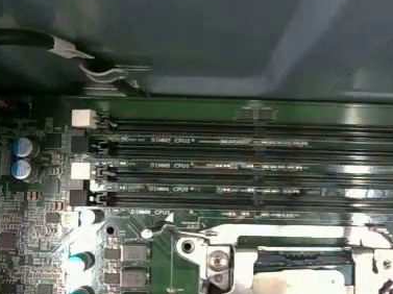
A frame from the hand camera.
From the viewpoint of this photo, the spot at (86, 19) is 11.8 cm away.
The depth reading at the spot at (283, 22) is 11.5 cm.
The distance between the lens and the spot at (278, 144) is 17.4 cm.
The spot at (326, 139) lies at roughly 17.5 cm from the camera.
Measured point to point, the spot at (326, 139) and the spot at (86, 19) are 10.7 cm apart.
